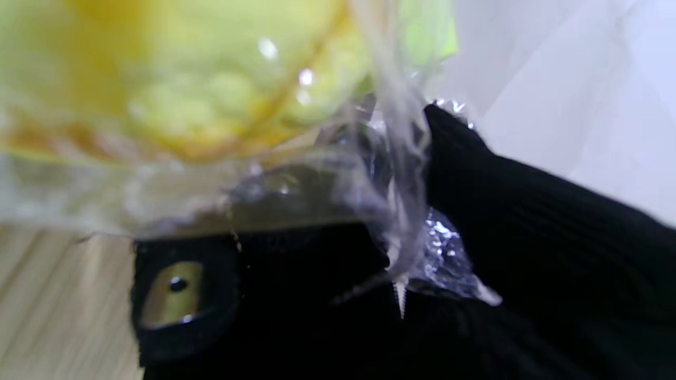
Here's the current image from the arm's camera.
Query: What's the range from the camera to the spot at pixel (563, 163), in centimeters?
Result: Somewhere near 23.9 cm.
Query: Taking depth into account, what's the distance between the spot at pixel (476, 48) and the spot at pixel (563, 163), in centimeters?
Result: It's about 12.4 cm.
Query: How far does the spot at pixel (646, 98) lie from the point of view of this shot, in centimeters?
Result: Around 21.7 cm.
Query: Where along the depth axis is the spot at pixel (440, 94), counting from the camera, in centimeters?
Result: It's 26.8 cm away.
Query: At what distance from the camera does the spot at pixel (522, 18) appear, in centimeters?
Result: The spot at pixel (522, 18) sits about 24.1 cm away.
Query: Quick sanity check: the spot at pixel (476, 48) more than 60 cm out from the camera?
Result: nope
